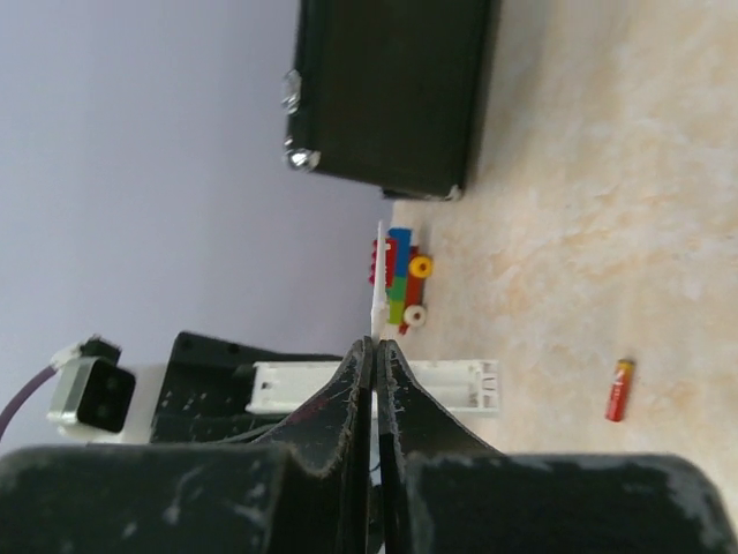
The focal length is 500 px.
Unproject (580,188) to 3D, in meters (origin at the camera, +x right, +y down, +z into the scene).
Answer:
(0.173, -0.072, 0.400)

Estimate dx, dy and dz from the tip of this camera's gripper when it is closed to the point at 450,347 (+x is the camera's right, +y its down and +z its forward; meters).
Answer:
(0.094, 0.063, 0.439)

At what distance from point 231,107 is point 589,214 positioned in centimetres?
57.9

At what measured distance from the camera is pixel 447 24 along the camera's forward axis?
0.49 meters

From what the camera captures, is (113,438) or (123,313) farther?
(123,313)

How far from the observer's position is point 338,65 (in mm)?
408

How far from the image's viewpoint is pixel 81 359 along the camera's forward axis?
318 millimetres

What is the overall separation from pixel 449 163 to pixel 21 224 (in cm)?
59.1

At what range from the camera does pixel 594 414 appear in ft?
1.19

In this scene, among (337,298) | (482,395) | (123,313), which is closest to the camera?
(482,395)

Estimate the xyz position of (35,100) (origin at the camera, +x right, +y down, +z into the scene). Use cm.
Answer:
(-45.2, -23.9, 69.1)

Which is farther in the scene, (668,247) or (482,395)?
(668,247)

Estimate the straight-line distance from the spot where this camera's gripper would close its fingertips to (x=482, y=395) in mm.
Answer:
136

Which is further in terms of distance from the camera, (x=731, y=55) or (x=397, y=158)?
(x=397, y=158)

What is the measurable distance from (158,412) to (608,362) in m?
0.31

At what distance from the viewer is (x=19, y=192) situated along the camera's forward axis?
0.70 metres

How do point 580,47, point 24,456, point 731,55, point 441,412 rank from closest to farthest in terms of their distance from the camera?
point 24,456 → point 441,412 → point 731,55 → point 580,47

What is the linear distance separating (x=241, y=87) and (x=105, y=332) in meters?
0.42

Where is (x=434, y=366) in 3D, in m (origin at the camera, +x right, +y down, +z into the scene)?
(0.037, 0.050, 0.281)

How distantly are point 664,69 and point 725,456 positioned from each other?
0.823 feet

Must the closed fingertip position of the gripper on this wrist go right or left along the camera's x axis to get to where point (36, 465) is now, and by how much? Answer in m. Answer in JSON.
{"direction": "left", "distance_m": 0.025}

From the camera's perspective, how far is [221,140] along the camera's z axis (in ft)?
2.52

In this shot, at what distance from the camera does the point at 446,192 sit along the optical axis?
1.776ft

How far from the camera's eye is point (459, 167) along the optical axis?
549 mm

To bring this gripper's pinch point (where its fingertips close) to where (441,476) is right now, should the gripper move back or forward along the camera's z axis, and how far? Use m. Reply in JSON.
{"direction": "back", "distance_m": 0.115}

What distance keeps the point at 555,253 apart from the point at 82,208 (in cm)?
64.6

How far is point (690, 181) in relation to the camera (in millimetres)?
306
